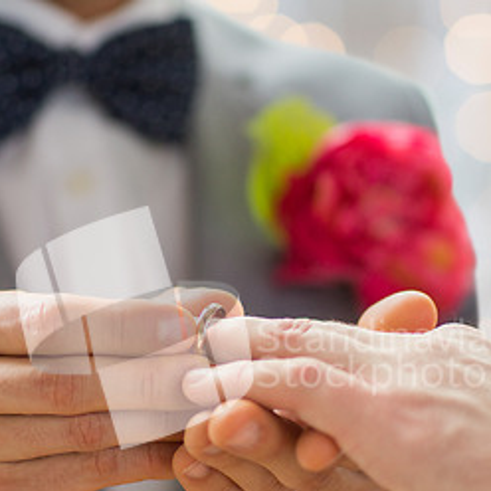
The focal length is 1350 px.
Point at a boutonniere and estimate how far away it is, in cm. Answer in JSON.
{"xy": [359, 204], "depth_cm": 65.2}
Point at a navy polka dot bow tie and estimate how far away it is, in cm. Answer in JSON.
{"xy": [38, 68], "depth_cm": 66.9}
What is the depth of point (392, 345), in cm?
47.8
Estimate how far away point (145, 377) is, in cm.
46.6
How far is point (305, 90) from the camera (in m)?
0.707
